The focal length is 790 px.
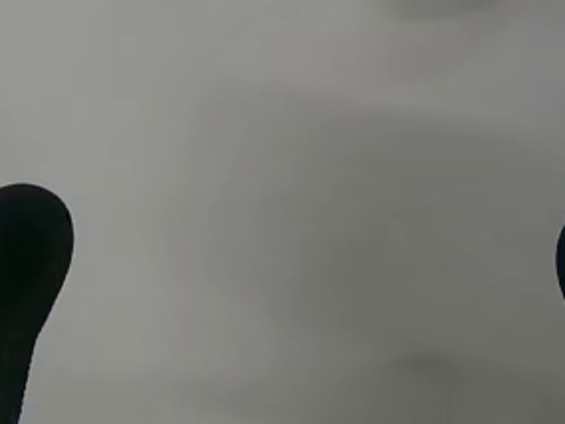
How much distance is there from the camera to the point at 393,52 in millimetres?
169

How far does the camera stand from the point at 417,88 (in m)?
0.162

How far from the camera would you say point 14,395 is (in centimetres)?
8.5

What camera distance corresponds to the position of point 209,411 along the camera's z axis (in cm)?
12.4

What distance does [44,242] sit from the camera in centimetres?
9.7
